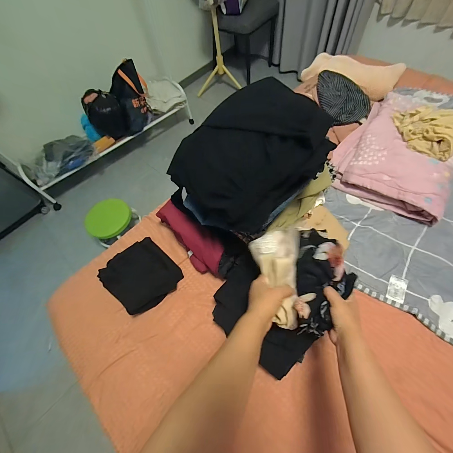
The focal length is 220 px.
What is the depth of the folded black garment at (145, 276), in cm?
67.6
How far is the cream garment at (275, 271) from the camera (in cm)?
45.3
